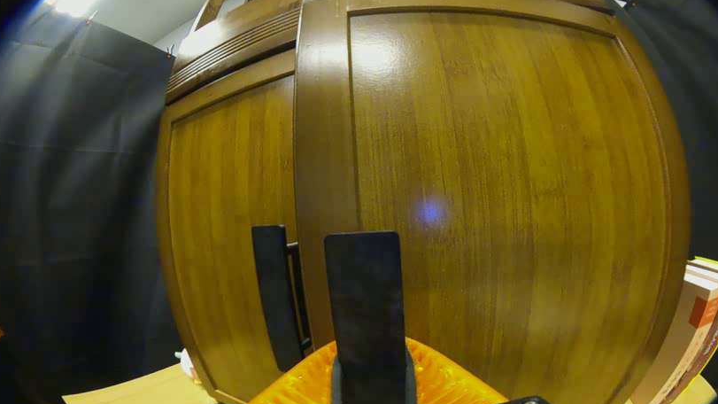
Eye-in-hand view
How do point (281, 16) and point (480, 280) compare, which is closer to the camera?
point (480, 280)

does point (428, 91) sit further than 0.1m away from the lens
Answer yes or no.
Yes

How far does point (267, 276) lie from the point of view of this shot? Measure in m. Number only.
0.193

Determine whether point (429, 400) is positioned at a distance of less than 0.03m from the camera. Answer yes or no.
No

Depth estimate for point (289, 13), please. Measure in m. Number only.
0.256

